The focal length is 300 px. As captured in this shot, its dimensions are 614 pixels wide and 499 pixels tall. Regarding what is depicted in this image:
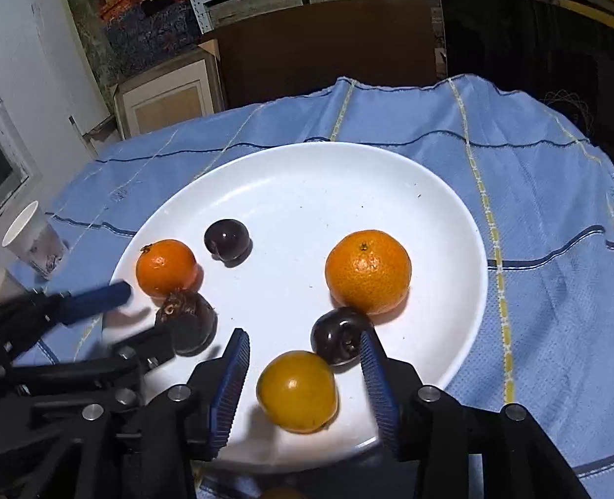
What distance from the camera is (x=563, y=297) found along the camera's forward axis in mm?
131

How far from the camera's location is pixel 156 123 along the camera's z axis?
121.8 cm

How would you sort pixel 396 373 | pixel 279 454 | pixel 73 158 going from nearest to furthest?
pixel 396 373 < pixel 279 454 < pixel 73 158

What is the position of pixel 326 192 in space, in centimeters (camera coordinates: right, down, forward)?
(1.6, -4.9, 25.4)

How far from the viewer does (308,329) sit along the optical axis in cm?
17.6

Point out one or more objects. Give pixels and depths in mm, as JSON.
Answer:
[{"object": "yellow-orange fruit", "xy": [296, 391], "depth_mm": 117}, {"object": "white plate", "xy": [304, 190], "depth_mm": 261}, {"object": "dark purple mangosteen", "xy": [189, 320], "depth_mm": 167}]

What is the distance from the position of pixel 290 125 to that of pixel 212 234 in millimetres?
237

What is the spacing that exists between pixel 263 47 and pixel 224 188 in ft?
3.38

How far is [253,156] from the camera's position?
274 mm

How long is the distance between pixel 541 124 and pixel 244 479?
468mm

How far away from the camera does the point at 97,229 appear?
0.33 m

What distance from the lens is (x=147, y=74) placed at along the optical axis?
1.11 meters

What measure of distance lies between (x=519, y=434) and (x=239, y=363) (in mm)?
93

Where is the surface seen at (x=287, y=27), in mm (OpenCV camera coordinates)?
(-74, -841, 919)

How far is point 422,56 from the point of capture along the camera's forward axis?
881mm

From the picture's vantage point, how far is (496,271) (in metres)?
0.18

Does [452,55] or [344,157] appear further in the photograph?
[452,55]

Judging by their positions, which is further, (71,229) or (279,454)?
(71,229)
